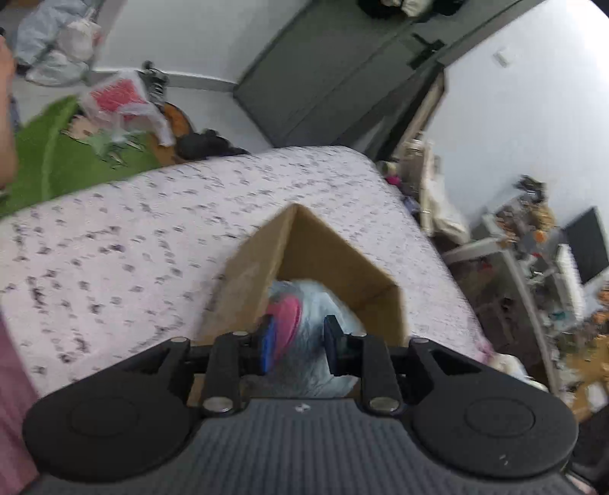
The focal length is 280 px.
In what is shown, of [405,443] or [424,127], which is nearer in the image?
[405,443]

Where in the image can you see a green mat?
(57, 152)

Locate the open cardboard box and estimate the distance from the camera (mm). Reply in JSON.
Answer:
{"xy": [324, 251], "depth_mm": 277}

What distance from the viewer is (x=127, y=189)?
22.6 cm

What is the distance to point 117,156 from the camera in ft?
2.35

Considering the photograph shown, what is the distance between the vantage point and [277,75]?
130.7cm

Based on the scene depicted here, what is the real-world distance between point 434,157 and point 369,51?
62.6cm

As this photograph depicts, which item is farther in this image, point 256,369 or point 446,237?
point 446,237

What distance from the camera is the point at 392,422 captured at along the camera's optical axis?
53mm

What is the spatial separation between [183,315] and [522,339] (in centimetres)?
147.3

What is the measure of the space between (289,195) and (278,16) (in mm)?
1306

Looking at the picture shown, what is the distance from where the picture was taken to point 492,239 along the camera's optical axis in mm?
723

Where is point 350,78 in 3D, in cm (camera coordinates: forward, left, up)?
(114.9, -23.3, 83.5)

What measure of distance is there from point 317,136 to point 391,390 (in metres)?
1.41

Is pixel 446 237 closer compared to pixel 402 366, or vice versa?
pixel 402 366

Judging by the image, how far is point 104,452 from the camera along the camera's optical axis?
3.5cm

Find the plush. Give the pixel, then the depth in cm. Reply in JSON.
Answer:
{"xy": [305, 308], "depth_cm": 14.4}

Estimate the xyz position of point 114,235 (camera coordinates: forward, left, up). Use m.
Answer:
(0.197, 0.154, 0.015)

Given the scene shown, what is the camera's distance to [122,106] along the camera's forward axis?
27.46 inches

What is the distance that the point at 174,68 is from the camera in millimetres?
1015
